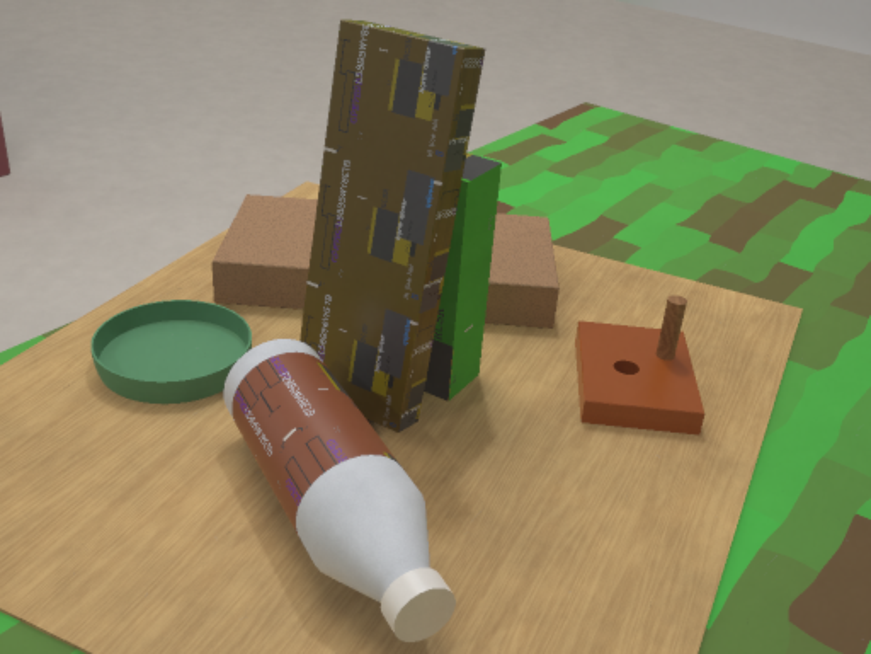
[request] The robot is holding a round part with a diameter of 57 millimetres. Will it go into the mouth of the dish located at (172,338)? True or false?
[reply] True.
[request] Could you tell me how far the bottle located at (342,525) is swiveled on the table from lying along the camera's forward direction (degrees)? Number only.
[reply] 30
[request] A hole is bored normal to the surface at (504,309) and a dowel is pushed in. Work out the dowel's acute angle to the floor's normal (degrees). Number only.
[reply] 90
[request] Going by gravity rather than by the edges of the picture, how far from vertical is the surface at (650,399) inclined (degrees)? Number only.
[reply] 88
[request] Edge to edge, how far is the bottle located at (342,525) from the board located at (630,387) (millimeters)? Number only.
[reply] 143
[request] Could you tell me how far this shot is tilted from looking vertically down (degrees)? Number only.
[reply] 59
